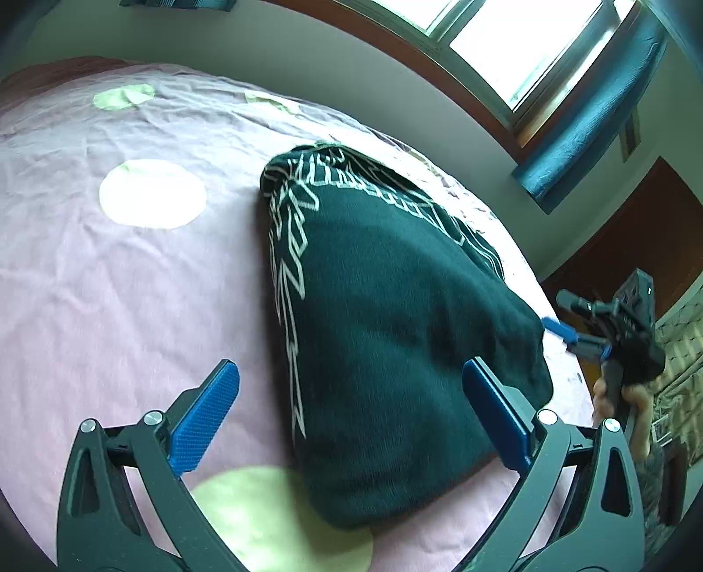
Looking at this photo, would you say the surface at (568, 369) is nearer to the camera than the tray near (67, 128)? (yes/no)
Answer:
The camera can't see the tray from here.
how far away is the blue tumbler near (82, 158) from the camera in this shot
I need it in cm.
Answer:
The camera can't see the blue tumbler from here.
